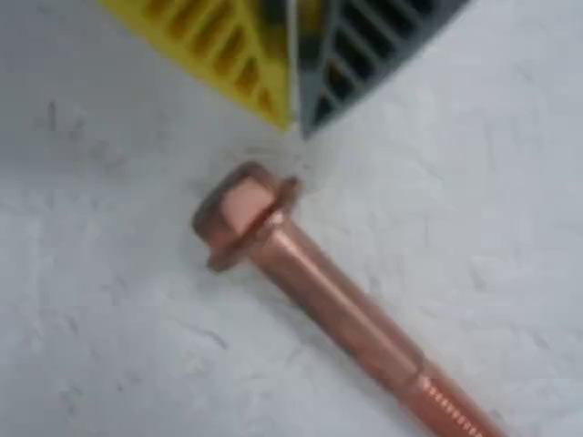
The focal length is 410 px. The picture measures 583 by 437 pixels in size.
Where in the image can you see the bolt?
[319, 300]

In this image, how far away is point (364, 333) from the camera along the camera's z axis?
13.0cm

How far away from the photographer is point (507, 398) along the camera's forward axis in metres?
0.139

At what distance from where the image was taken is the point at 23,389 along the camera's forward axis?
14.8 cm

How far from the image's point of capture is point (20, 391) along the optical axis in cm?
14.7

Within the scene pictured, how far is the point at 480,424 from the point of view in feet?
0.426

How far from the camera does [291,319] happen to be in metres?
0.149

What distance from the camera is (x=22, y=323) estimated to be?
152mm

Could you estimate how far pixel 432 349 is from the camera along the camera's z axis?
14.4cm
